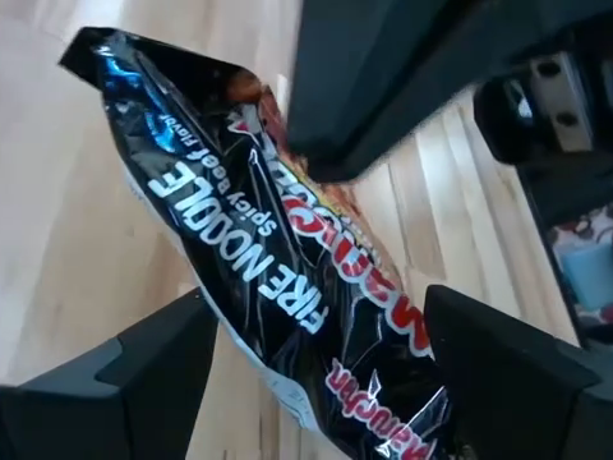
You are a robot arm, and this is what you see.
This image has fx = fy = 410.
the point at (101,120) depth estimate - 16 centimetres
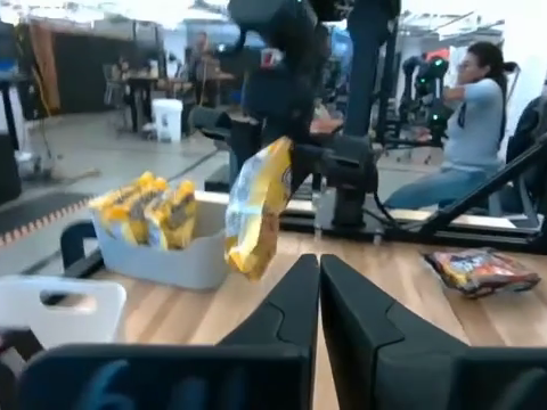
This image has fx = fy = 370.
the point at (32,115) depth estimate - 459 centimetres
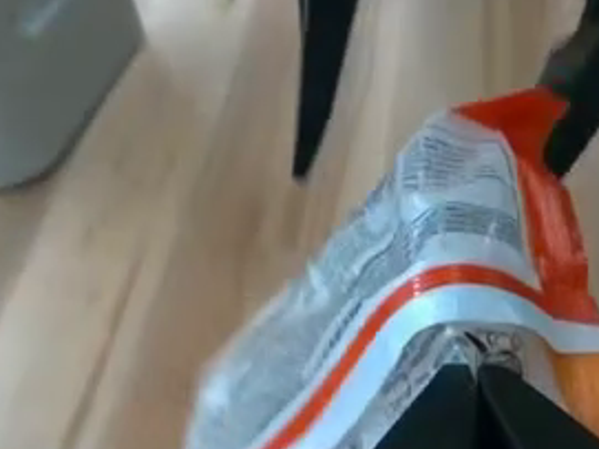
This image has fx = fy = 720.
the point at (454,34) depth estimate - 34 centimetres
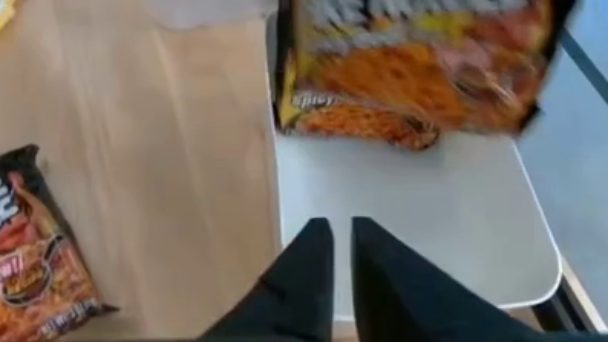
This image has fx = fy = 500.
the point at (590,62) depth estimate - 177 centimetres
